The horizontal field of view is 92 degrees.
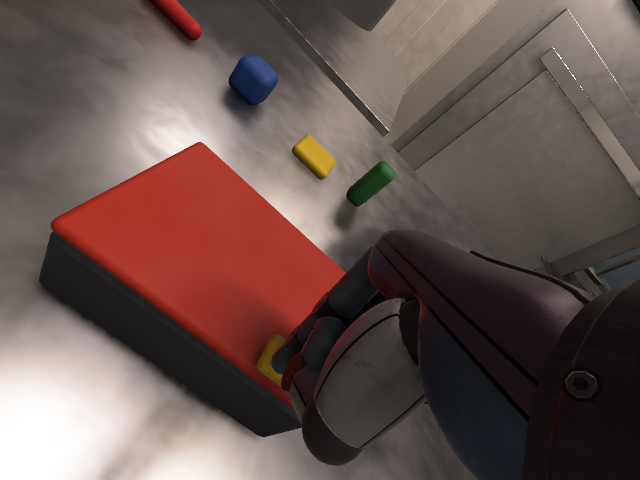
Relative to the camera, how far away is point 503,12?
1868mm

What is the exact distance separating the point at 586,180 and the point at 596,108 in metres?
0.32

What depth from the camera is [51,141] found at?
0.21 m

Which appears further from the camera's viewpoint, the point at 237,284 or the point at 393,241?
the point at 237,284

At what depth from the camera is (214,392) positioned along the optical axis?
17.6 cm

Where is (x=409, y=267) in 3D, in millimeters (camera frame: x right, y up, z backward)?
(25, -8, -88)

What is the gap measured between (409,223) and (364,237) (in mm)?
164

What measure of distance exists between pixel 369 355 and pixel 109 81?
1.051ft

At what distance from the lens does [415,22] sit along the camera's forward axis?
3.64 m

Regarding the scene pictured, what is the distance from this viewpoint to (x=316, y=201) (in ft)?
1.27

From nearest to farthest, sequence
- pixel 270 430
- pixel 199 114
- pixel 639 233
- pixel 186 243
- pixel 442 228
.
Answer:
pixel 186 243 < pixel 270 430 < pixel 199 114 < pixel 442 228 < pixel 639 233

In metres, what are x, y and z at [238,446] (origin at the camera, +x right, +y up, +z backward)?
(-0.049, -0.125, -0.189)

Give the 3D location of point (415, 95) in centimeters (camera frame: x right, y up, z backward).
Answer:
(68.8, 104.1, -224.9)

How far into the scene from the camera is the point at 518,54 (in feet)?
4.17

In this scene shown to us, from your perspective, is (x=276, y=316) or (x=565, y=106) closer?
(x=276, y=316)

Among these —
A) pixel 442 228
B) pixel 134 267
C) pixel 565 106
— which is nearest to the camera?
pixel 134 267

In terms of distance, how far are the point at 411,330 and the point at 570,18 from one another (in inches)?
65.56

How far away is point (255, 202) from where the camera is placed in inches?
8.50

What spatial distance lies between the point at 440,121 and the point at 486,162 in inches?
11.93

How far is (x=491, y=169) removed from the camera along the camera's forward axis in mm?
1530

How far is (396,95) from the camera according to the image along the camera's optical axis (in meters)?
1.32

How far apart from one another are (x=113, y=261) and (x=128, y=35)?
301 millimetres

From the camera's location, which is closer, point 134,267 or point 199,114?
point 134,267
